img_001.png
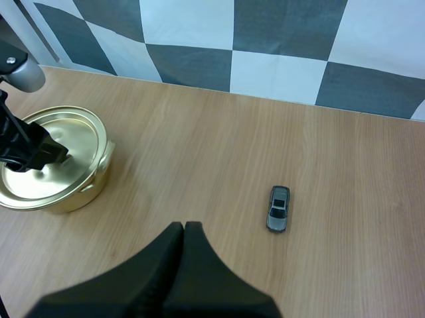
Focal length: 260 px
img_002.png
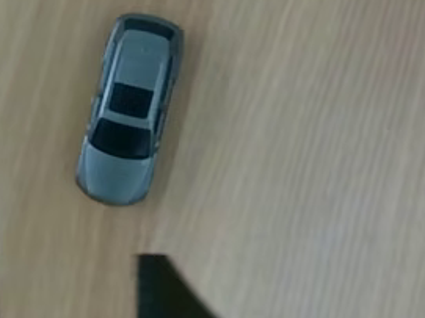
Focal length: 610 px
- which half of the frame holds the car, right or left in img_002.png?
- Left.
